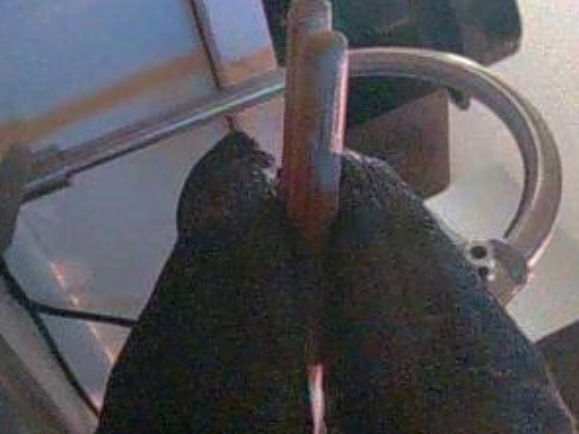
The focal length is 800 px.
[request] How far off is the spot at (133, 409) from whoever took this picture? Roughly is fine. Tell me briefly.
[reply] Somewhere near 65 mm.
[request] camera to the spot at (259, 251) distance pls
Roughly is fine. Tell me briefly.
[reply] Roughly 75 mm.
[request] How far into the scene is the spot at (143, 69), counting from the camera? Roughly is fine. Tell me briefly.
[reply] The camera is 480 mm from the spot at (143, 69).
[request] How far is the spot at (87, 345) beyond the spot at (128, 419) as seen from the camera? Roughly is fine. Tell me briefly.
[reply] The spot at (87, 345) sits 588 mm further back.
[request] Of the spot at (245, 313) and the spot at (186, 118), which one is farther from the camera? Tell me briefly.
[reply] My answer is the spot at (186, 118).
